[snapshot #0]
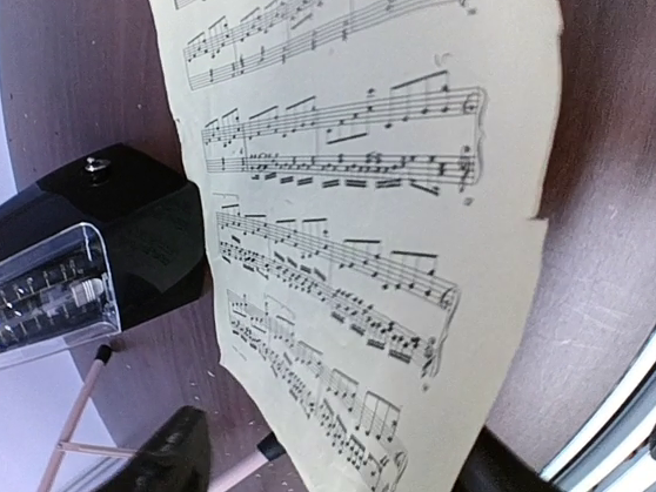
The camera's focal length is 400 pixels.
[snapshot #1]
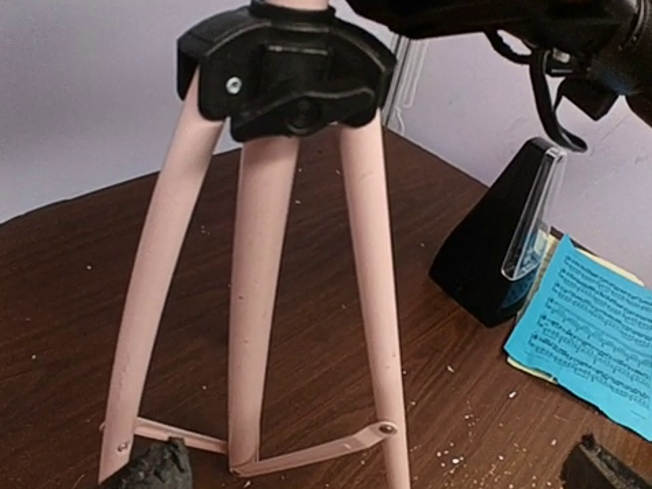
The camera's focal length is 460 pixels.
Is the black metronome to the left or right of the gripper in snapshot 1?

right

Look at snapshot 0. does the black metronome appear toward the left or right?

left

